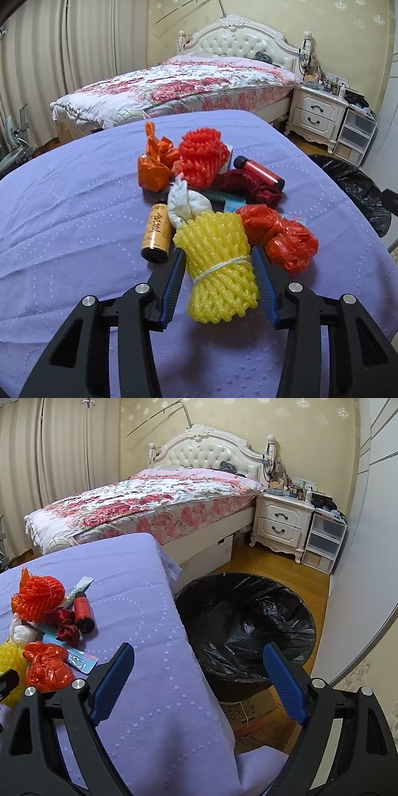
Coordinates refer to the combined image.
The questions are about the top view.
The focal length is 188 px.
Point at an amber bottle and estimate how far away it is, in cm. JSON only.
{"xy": [157, 232], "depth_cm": 14.9}
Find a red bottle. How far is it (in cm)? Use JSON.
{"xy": [259, 172], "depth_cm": 21.2}
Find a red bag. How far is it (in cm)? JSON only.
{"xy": [280, 236], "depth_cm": 13.0}
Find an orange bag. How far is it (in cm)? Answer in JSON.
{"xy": [154, 164], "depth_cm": 19.6}
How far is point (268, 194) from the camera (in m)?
0.184
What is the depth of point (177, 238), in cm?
12.5
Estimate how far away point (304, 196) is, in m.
0.212
